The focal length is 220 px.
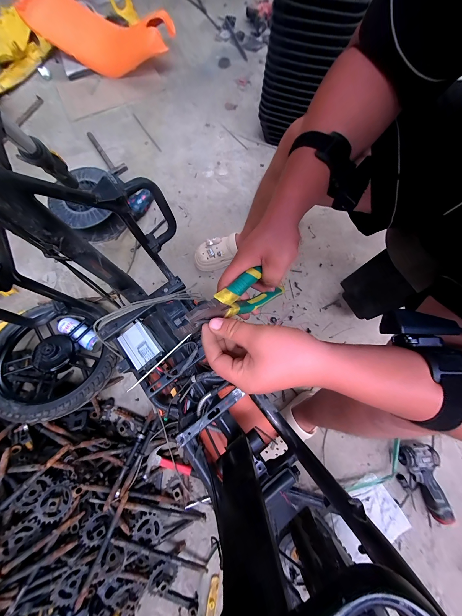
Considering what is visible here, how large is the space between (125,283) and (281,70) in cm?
97.9

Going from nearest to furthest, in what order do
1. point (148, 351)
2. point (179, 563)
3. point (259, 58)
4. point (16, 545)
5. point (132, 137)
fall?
1. point (148, 351)
2. point (16, 545)
3. point (179, 563)
4. point (132, 137)
5. point (259, 58)

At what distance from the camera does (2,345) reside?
0.696 metres

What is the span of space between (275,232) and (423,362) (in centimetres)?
20.5

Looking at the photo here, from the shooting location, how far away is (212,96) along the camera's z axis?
122.0 centimetres

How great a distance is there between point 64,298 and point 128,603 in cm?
88.0

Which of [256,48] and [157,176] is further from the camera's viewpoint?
[256,48]

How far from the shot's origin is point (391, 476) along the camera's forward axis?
691 millimetres

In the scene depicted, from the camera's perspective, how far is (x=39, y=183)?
270 mm

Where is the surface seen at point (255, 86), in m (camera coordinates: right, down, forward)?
(0.141, -1.276, 1.247)

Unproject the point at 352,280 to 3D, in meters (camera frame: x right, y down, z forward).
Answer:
(0.405, -0.091, 0.722)

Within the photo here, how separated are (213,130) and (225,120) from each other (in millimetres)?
90

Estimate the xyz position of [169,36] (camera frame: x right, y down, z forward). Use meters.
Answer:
(-0.372, -1.637, 1.303)

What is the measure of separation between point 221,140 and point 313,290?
0.893m

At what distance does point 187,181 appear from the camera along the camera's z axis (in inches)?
40.33

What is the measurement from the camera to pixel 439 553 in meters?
0.659

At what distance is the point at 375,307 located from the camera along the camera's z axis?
700mm

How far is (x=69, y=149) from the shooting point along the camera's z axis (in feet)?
3.628

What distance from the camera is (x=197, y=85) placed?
4.165ft

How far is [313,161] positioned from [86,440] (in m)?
0.908

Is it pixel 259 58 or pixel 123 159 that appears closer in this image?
pixel 123 159

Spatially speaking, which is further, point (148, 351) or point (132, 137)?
point (132, 137)

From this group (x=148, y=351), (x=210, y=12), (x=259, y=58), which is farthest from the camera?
(x=210, y=12)
